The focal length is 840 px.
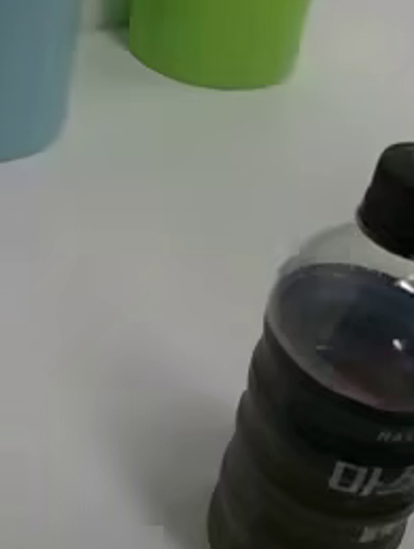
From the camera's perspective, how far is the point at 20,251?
47.5 cm

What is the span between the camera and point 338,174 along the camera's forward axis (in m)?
0.599

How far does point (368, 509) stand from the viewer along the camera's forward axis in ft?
0.957

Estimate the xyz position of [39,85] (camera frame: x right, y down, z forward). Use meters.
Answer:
(-0.108, -0.121, 0.521)

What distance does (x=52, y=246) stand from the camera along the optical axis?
19.03 inches

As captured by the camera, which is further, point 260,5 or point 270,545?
point 260,5

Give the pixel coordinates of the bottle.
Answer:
[340, 416]

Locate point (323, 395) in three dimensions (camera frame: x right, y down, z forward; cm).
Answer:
(3.4, 3.5, 26.6)

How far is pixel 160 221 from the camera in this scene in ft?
1.714

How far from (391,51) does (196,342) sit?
0.463 meters

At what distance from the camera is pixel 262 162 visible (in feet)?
1.961

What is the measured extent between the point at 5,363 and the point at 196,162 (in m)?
0.229

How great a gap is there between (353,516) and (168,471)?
0.351ft

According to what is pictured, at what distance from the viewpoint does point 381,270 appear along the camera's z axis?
25.6 cm

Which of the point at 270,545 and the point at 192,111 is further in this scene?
the point at 192,111

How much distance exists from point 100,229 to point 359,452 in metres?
0.268

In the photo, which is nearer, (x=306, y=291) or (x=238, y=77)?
(x=306, y=291)

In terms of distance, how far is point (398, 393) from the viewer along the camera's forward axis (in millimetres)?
259
